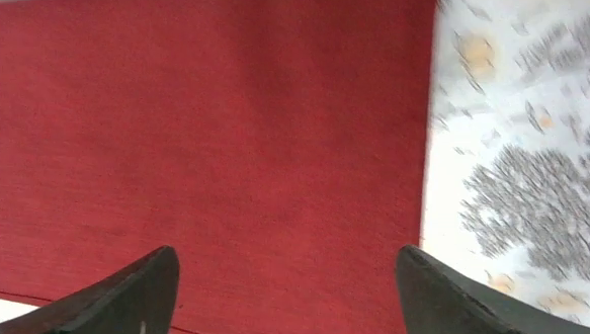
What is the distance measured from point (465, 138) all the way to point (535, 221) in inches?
2.03

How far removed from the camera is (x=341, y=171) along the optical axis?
216 mm

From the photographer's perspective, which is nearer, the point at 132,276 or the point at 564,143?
the point at 132,276

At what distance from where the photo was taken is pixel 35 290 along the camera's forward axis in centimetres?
37.1

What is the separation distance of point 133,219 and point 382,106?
0.179 metres

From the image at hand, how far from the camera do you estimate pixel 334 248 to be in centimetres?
23.9

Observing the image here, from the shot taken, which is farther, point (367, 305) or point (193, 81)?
point (367, 305)

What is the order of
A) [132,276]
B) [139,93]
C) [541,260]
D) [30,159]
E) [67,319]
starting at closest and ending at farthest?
[67,319] → [132,276] → [541,260] → [139,93] → [30,159]

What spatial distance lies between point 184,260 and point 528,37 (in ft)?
0.744

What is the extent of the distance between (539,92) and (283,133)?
0.110 meters

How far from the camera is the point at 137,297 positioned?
0.346 feet

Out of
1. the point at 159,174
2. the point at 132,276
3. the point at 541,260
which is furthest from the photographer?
the point at 159,174

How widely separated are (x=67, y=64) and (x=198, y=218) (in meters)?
0.111

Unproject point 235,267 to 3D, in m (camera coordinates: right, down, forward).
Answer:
(-0.038, 0.064, 0.272)

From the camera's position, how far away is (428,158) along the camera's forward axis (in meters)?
0.198

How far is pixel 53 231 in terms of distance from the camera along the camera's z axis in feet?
1.043

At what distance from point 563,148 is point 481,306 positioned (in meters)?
0.119

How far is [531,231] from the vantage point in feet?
0.651

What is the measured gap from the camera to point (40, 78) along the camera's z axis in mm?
250

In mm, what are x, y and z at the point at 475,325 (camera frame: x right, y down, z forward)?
(35, 31, 83)

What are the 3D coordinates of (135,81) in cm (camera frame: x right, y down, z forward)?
(-8.3, -4.4, 23.0)

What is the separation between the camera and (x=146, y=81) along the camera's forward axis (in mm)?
228
